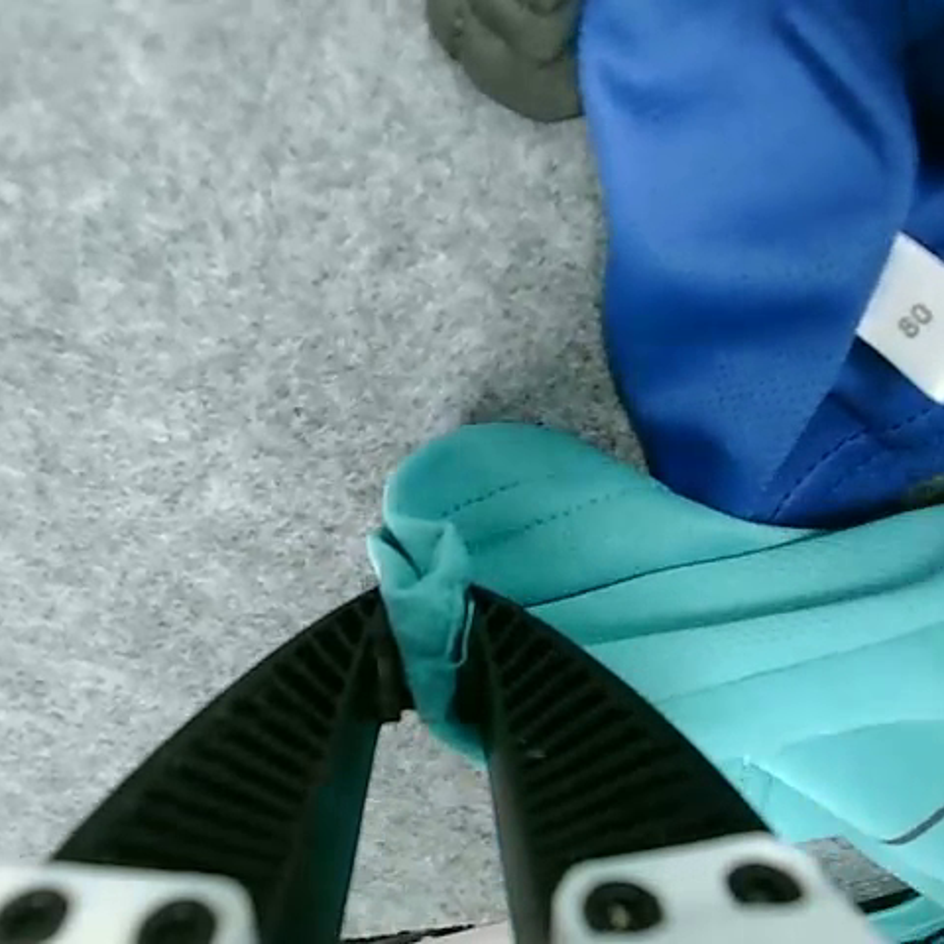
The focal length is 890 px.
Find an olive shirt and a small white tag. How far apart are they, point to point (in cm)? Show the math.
Olive shirt: pixel (512, 52), depth ≈ 10.4 cm
Small white tag: pixel (937, 313), depth ≈ 11.5 cm
Difference across the image ≈ 6.2 cm
Depth difference = 11.5 - 10.4 = 1.1 cm
Distance = √(difference across the image² + depth difference²) = √(6.2² + 1.1²) = 6.3 cm
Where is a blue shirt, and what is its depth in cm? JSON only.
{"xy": [785, 197], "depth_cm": 11.3}
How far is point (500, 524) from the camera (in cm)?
14.4
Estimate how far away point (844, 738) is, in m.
0.161
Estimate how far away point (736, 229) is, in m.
0.115
